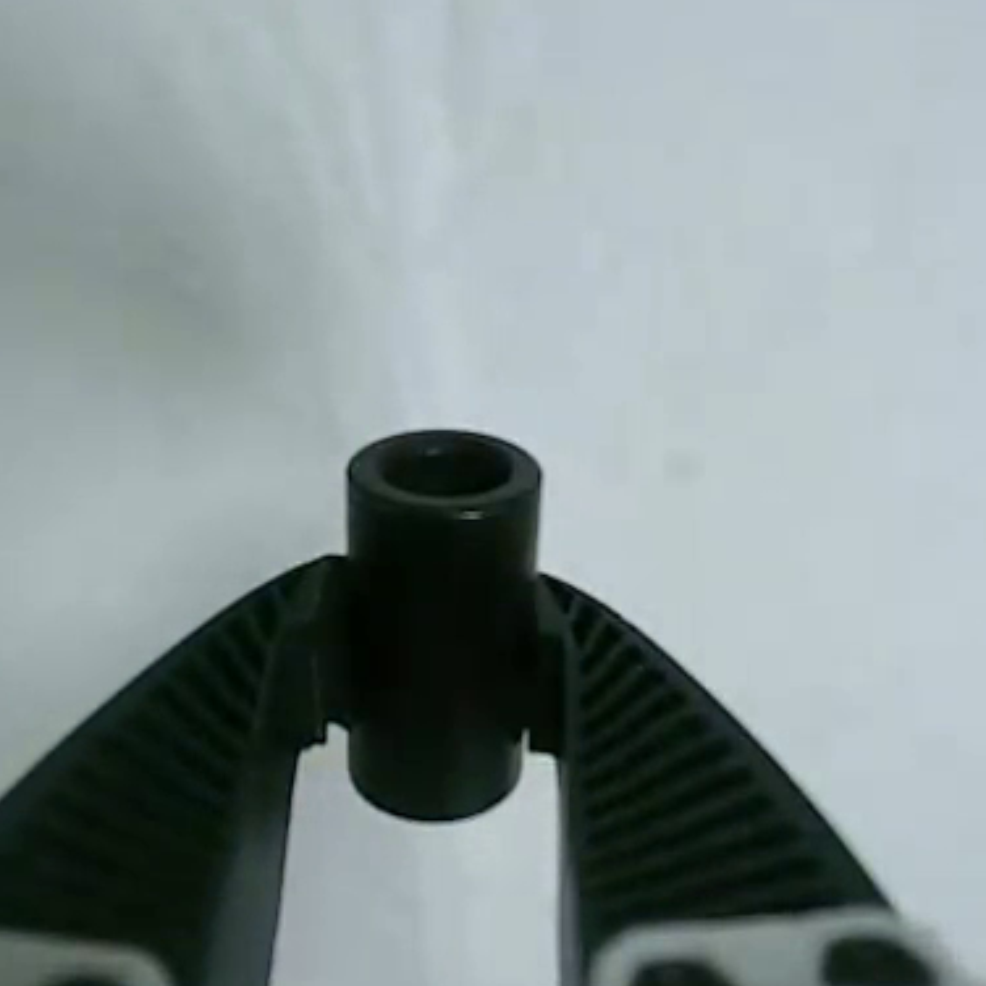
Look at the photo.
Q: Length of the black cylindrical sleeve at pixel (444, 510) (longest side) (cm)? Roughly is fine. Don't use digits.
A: Four centimetres
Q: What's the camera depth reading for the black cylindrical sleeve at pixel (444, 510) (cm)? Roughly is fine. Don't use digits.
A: Twelve centimetres
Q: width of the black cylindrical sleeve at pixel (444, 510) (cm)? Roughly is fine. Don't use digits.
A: Two centimetres
